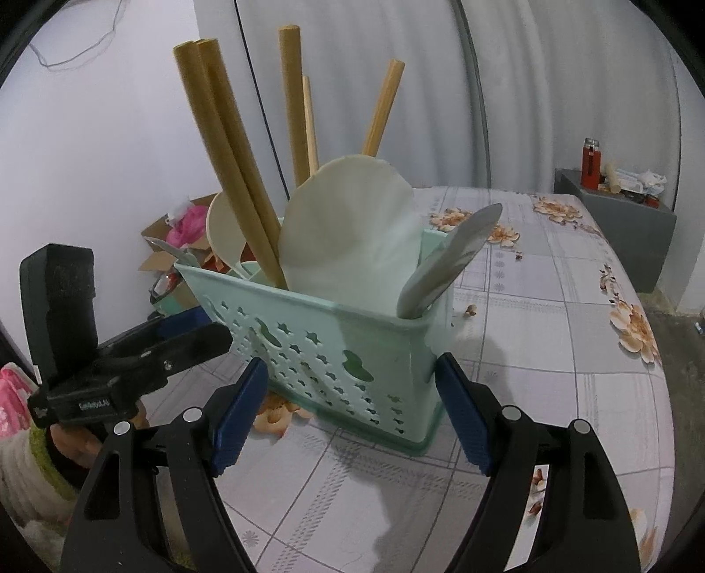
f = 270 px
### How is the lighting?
The lighting is soft and rather dim, but the scene is clear enough to see.

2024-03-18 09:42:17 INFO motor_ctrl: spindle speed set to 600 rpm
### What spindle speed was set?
600 rpm

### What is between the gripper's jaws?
A pale green plastic basket

### Based on this photo, what's the distance between the surface at (394, 204) and the spot @ (449, 264), in inches? Digits only.
1.9

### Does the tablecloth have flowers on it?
Yes, it has orange-toned flowers printed on it.

### What's the distance to the surface at (163, 209) from the camera position, in inches? Digits only.
48.1

### Has the surface at (471, 487) got more than 10 in of space between it and the camera? True or false?
false

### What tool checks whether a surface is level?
A spirit level

### I'm checking: the spot @ (449, 264) further than 2 in from the camera? True or false?
true

